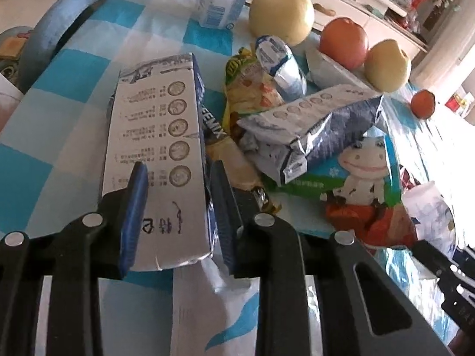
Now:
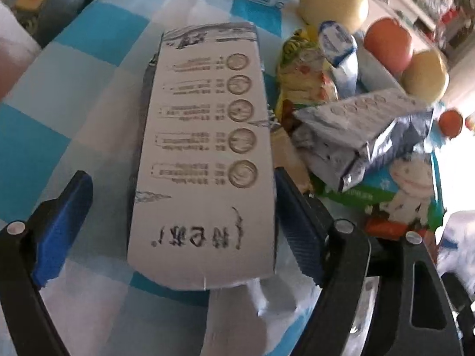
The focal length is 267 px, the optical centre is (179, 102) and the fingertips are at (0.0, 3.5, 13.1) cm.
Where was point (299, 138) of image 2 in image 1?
[245, 143]
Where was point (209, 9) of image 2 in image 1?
[163, 42]
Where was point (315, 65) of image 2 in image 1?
[256, 77]
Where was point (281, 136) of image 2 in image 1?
[228, 143]
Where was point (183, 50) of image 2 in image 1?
[135, 83]
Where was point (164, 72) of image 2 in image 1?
[120, 104]
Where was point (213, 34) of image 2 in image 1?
[158, 67]
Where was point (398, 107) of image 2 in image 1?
[342, 101]
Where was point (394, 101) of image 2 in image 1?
[340, 96]
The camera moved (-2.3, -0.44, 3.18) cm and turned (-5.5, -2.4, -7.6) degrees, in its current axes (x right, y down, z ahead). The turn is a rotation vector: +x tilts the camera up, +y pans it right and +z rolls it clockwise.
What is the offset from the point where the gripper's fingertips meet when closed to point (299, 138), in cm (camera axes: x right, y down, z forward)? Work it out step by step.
In image 1: (245, 143)
Lens distortion: too large to triangulate
Depth by eye ≈ 15.1 cm
Right of the camera ≈ 7.4 cm
Down from the camera ≈ 2.2 cm
From the fingertips = (right, down, depth) − fingertips = (7.4, 2.2, 15.1) − (0.0, 3.5, 13.1) = (7.4, -1.3, 2.0) cm
If I closed now, would that point be between the fingertips? no
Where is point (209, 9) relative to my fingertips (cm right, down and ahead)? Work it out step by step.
In image 1: (163, 42)
Lens distortion: too large to triangulate
Depth by eye ≈ 22.9 cm
Right of the camera ≈ 2.7 cm
Down from the camera ≈ -8.4 cm
From the fingertips = (right, down, depth) − fingertips = (2.7, -8.4, 22.9) − (0.0, 3.5, 13.1) = (2.7, -11.9, 9.8) cm
If I closed now, would that point be between the fingertips? no
